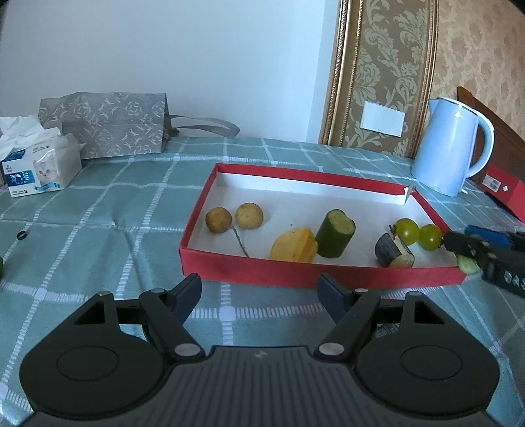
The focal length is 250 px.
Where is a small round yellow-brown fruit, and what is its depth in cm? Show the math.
Position in the image: (217, 218)
Endpoints: (207, 227), (229, 212)
Apparent span = √((229 - 207)² + (227 - 212)²) = 27 px
True span ≈ 2.6 cm
Depth = focal length · true span / apparent span = 250 · 2.6 / 27 = 24.1 cm
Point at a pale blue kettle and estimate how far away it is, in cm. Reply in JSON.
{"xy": [443, 157], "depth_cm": 45.4}
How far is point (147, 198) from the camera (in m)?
0.301
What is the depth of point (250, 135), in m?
0.747
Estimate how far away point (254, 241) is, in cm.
25.2
